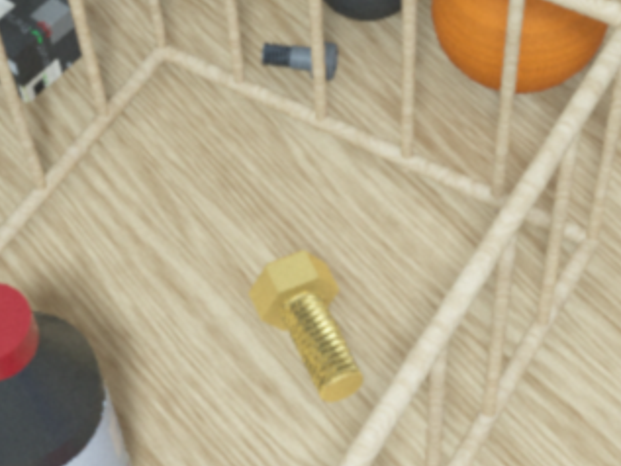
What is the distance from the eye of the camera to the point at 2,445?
48.2cm

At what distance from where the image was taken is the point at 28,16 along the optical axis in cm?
68.5

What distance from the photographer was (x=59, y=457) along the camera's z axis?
1.617 feet

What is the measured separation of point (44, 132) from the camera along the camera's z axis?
691 millimetres

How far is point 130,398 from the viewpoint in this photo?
608mm

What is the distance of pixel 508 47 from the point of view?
564 mm
